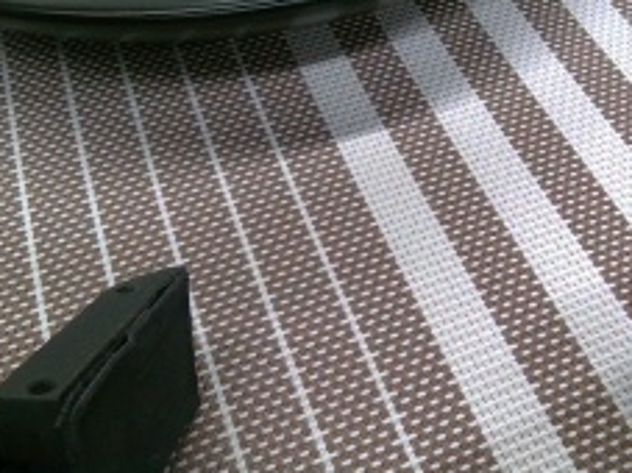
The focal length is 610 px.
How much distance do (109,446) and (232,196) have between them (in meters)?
0.064

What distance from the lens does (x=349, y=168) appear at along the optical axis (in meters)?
0.125

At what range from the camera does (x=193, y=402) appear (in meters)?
0.099

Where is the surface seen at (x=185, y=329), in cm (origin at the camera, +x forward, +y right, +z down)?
(8.9, -1.9, 1.4)

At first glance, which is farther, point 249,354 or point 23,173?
point 23,173

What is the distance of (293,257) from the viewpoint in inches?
4.53

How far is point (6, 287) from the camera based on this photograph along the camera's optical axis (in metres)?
0.117

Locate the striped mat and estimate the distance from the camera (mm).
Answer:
(413,215), 118 mm

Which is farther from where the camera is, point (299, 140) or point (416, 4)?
point (416, 4)

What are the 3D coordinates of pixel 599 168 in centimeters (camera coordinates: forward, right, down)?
(12.0, 5.9, -1.4)

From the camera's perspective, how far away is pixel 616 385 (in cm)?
9.6

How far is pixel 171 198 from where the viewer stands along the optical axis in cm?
12.5

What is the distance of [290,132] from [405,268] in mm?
41

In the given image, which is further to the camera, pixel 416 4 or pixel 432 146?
pixel 416 4

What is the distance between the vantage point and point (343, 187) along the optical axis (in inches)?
4.84

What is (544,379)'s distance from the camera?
0.098 metres

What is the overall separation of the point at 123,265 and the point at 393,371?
0.179ft

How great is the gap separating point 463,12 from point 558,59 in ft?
0.087
